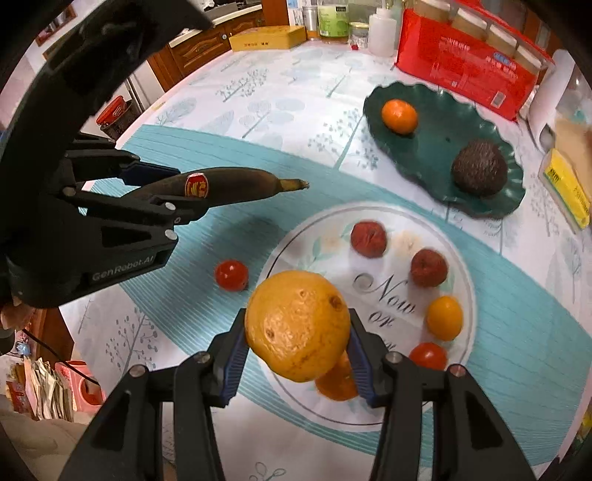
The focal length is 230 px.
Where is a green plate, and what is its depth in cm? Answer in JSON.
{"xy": [444, 122], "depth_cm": 23.1}
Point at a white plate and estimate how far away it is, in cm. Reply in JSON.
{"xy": [387, 277], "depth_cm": 17.9}
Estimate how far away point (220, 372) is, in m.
0.069
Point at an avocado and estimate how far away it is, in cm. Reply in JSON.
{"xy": [479, 171], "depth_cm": 15.7}
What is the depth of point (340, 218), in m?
0.202
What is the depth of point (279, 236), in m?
0.202
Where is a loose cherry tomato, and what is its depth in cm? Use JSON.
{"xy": [231, 275], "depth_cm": 17.3}
